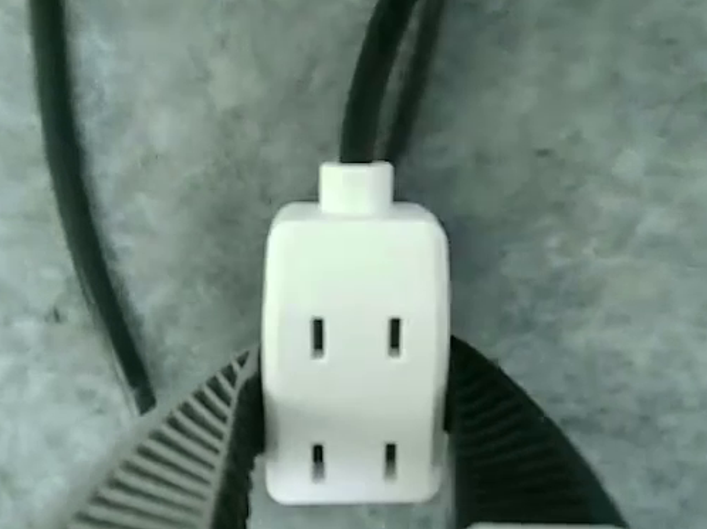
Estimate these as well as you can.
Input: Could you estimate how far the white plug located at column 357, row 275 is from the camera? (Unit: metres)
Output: 0.10 metres
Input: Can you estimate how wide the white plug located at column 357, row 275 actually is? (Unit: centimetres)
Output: 3 centimetres
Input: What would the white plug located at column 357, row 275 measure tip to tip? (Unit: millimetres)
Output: 55 millimetres
